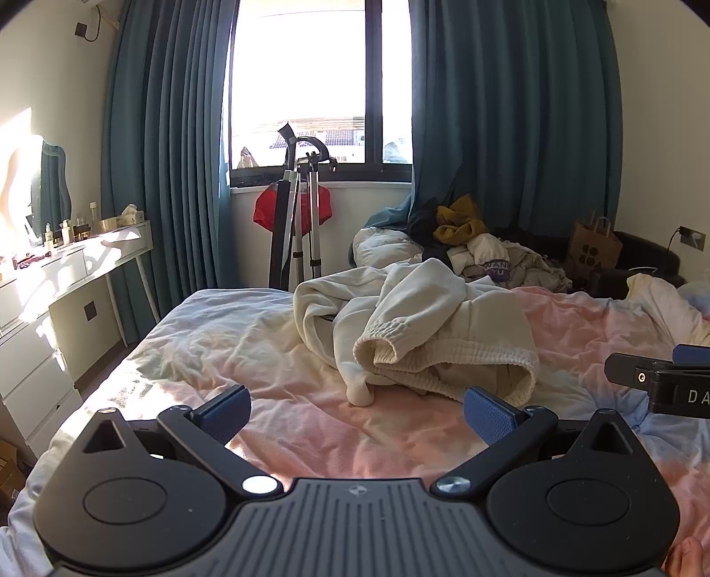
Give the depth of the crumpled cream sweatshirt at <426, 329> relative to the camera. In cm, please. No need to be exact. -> Approximately 44 cm
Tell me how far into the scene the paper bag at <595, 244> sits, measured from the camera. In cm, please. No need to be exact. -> Approximately 140 cm
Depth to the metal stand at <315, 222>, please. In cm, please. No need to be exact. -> Approximately 139 cm
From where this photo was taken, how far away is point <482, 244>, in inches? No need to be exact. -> Approximately 48 in
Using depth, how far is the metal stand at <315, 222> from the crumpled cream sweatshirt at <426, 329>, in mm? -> Approximately 1065 mm
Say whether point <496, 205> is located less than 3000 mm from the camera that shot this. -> Yep
